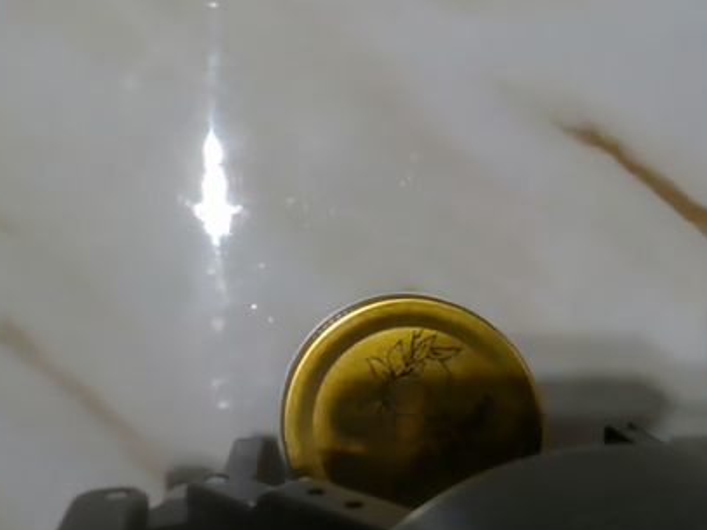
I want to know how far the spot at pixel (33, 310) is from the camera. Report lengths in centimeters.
22.1 centimeters

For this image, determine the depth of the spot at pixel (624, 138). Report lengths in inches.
9.3 inches

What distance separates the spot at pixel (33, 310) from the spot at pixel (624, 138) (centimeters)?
17.8 centimeters

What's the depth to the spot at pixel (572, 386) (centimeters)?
23.2 centimeters

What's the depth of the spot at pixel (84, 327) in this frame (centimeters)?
22.2 centimeters

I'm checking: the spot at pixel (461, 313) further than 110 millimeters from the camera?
yes

